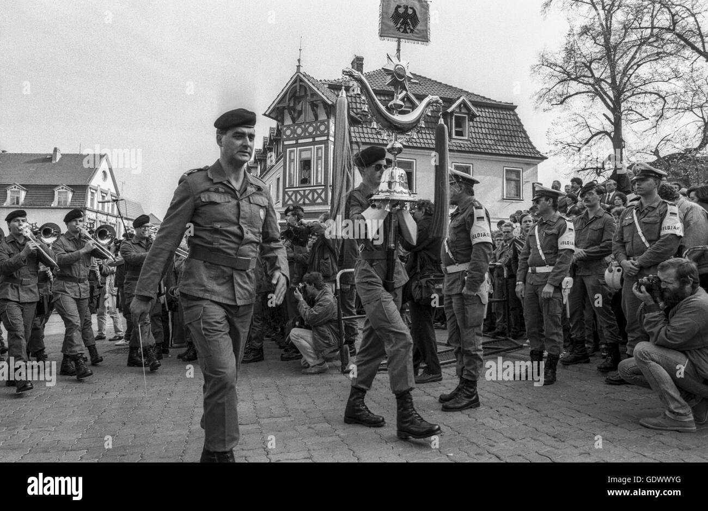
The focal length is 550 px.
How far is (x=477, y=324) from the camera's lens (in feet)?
17.4

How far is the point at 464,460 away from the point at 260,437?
1639 millimetres

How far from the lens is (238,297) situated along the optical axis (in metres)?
3.50

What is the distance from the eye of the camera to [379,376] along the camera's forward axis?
6898mm

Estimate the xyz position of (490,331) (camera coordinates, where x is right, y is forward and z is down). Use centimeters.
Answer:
(278, 1123, 154)

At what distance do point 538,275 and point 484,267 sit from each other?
6.07 ft

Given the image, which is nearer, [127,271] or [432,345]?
[432,345]

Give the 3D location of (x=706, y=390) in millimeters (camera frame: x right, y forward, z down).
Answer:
(2845, 4477, 1093)

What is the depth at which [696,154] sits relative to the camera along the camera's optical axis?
715 inches

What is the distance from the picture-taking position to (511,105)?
33969mm

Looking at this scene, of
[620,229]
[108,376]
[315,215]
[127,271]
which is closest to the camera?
[620,229]

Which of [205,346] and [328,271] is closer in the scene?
[205,346]

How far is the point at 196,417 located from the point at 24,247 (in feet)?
12.2

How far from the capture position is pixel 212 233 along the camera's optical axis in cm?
353

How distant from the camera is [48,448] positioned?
4.40 m

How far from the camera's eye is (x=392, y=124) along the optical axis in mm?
5504

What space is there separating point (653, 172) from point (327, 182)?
82.2 feet

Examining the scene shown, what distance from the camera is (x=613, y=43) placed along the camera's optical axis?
774 inches

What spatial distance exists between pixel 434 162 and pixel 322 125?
1038 inches

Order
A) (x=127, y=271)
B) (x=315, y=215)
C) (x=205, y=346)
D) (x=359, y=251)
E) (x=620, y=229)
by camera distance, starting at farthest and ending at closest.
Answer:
(x=315, y=215) > (x=127, y=271) > (x=620, y=229) > (x=359, y=251) > (x=205, y=346)

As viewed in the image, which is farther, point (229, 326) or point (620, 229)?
point (620, 229)

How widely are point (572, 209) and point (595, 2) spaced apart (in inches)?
560

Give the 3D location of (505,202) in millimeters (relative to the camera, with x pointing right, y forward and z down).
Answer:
(9230, 33719, -3198)
